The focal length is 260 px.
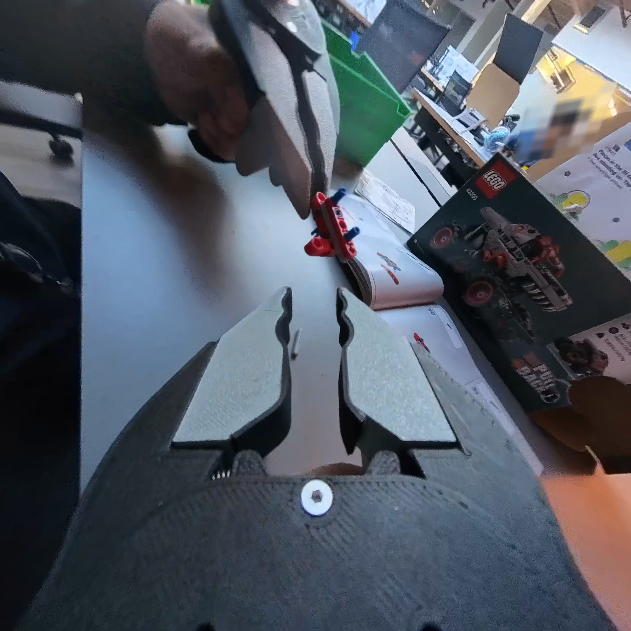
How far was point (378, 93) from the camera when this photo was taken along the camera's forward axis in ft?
1.16

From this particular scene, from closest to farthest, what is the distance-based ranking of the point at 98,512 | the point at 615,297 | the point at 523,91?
the point at 98,512 → the point at 615,297 → the point at 523,91

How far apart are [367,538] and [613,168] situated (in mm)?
538

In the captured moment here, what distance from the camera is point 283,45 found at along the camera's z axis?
6.59 inches

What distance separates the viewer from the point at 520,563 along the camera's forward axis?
0.04 m

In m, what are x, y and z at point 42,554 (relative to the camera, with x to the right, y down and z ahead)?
(-0.142, 0.124, 0.137)

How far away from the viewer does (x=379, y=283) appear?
0.838 feet

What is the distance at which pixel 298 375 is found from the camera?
0.611 feet

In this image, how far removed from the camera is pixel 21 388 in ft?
0.54

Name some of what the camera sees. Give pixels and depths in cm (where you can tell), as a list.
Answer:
- green bin (365, 102): 36.2 cm
- small grey pin (295, 343)
- Lego box (512, 273): 29.4 cm

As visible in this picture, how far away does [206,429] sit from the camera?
6.5 centimetres

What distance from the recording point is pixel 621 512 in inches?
11.24

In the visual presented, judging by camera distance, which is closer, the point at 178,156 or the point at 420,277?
the point at 178,156

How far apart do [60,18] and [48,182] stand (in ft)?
3.72

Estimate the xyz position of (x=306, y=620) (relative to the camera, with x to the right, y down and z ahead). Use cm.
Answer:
(-0.1, 4.3, 3.7)

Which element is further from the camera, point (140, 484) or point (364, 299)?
point (364, 299)

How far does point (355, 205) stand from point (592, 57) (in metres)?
8.10

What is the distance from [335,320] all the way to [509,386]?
23.8cm
